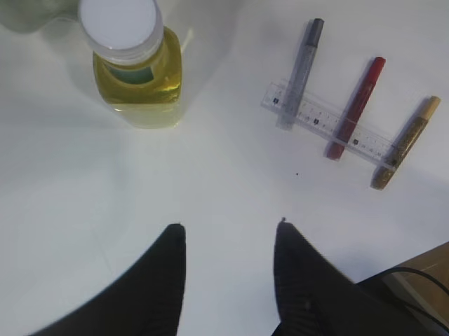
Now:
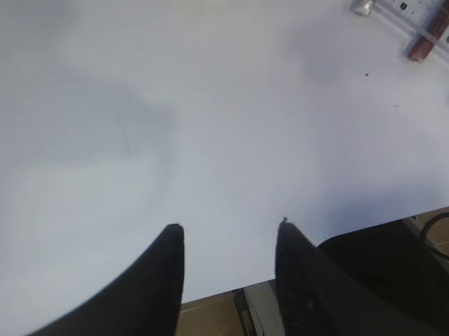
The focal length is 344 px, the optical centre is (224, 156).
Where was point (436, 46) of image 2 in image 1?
[346, 148]
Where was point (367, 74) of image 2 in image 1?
[297, 173]
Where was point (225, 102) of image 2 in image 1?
[186, 212]
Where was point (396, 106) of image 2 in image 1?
[324, 197]
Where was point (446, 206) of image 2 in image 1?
[379, 273]
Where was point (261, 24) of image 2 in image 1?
[208, 147]
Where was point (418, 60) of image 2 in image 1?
[335, 159]
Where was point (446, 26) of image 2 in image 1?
[351, 132]
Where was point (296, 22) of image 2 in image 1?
[235, 142]
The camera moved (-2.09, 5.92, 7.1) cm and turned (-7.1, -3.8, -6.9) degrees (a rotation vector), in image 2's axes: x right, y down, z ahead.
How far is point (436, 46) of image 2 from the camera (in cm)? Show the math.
Match in image 1: (346, 148)
Lens distortion: small
Corrected for the turn = (346, 148) rotated by (7.1, 3.8, 6.9) degrees = (376, 121)
Disparity in y = 121 - 46 = 75 px
Pixels from centre = 121 - 156 = -35 px
Depth = (focal length * move down - pixels from centre * move ahead) / disparity = (344 * 5.92 - (-35) * 7.1) / 75 = (2036.48 - (-248.5)) / 75 = 2284.98 / 75 = 30.5 cm
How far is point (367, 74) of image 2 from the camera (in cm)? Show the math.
Match in image 1: (297, 173)
Lens distortion: small
Corrected for the turn = (297, 173) rotated by (7.1, 3.8, 6.9) degrees = (321, 141)
Disparity in y = 141 - 74 = 67 px
Pixels from centre = 141 - 156 = -15 px
Depth = (focal length * move down - pixels from centre * move ahead) / disparity = (344 * 5.92 - (-15) * 7.1) / 67 = (2036.48 - (-106.5)) / 67 = 2142.98 / 67 = 32.0 cm
